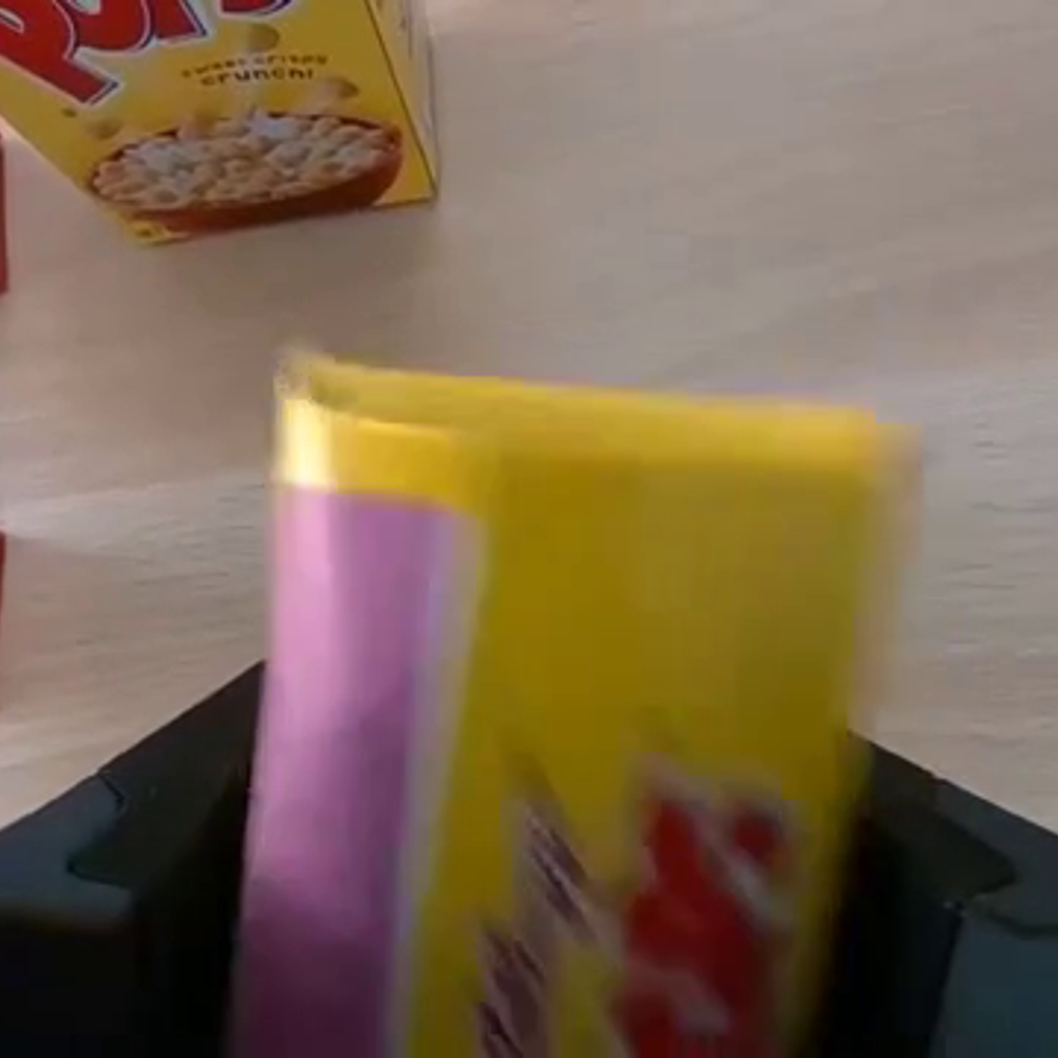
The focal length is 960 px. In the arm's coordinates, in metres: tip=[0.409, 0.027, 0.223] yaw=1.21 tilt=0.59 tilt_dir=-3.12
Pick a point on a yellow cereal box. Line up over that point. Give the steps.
Yellow cereal box: at (598, 733)
Where the gripper would land: (499, 704)
Gap right in the picture ~ 0.014 m
Gap up in the picture ~ -0.003 m
Picture right, in the arm's axes = (cos(yaw), sin(yaw)) = (cos(1.21), sin(1.21)) = (0.353, 0.936)
Picture up, in the arm's axes = (-sin(yaw), cos(yaw)) = (-0.936, 0.353)
Move = gap right * picture right + gap up * picture up = 0.014 * (0.353, 0.936) + (-0.003) * (-0.936, 0.353) = (0.008, 0.012) m
New position = tip + move = (0.409, 0.027) + (0.008, 0.012) = (0.417, 0.039) m
Distance to move = sqrt(0.008**2 + 0.012**2) = 0.014 m
Already lined up (within 0.02 m)? 0.014 < 0.02, so yes
